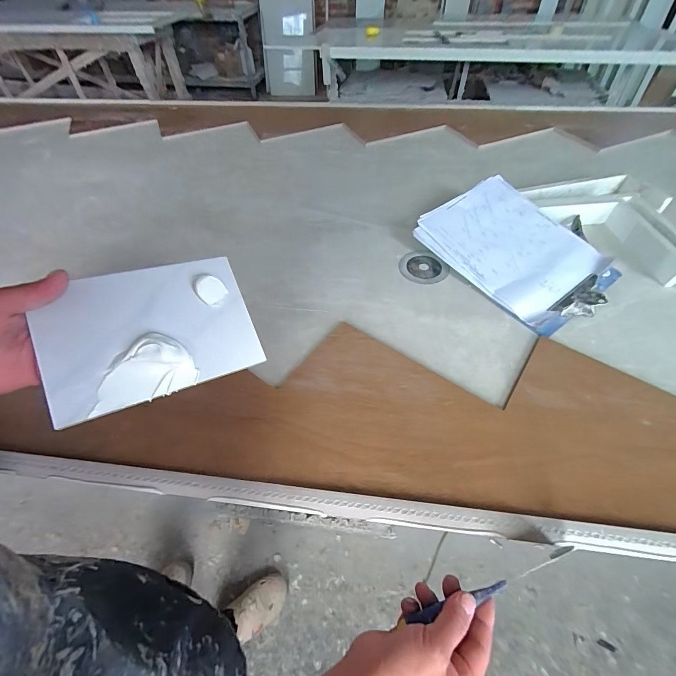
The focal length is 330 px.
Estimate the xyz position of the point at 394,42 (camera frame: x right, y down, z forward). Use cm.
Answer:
(34.7, -179.9, 198.8)

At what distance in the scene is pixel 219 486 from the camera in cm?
40.5

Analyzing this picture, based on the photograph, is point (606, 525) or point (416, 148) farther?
point (416, 148)

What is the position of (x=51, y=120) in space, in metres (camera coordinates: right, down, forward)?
(-1.064, -0.805, 1.210)

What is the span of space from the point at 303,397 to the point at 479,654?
0.331 metres

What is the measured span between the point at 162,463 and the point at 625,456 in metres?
0.601

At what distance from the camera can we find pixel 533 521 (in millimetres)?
368

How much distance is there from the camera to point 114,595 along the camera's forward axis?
22.16 inches

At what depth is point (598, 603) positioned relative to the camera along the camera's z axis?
100.3 centimetres

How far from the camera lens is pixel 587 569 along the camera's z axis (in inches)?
40.94

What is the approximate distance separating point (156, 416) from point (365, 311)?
37.5 centimetres

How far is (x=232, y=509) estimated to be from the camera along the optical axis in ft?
3.677

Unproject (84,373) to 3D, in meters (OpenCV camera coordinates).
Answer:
(-0.225, 0.032, 0.291)

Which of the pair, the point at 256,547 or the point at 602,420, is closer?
the point at 602,420

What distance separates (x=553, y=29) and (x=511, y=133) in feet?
5.355

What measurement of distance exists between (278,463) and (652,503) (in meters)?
0.450

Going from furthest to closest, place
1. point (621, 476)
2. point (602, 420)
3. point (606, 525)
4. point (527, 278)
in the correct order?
1. point (527, 278)
2. point (602, 420)
3. point (621, 476)
4. point (606, 525)

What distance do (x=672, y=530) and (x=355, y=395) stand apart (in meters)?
0.388

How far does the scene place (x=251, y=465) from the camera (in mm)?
430

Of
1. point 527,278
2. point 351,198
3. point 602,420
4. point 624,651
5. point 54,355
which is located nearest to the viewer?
point 54,355

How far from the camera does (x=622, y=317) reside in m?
0.560

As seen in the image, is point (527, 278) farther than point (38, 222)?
No

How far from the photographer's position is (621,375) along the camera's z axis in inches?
19.33
